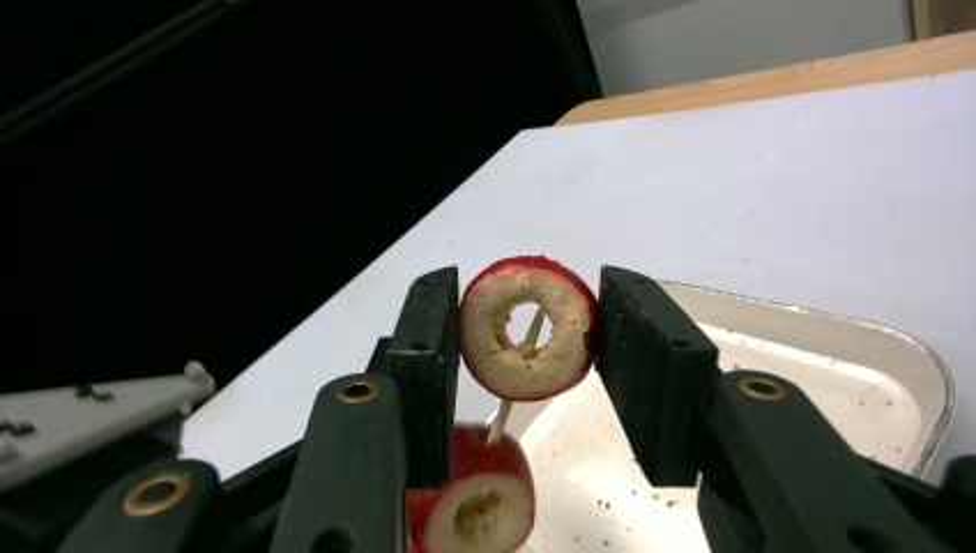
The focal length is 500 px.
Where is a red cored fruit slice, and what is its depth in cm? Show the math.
Location: (523, 369)
Edge pixels: (528, 256), (528, 399)
Apparent size = 399 - 256 = 143 px
Actual size ≈ 2.4 cm
Depth = focal length · actual size / apparent size = 500 · 2.4 / 143 = 8.4 cm
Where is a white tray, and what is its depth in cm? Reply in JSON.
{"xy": [868, 374], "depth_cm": 18.4}
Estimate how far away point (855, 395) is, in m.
0.181
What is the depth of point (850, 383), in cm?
18.5
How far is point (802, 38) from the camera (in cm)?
129.5
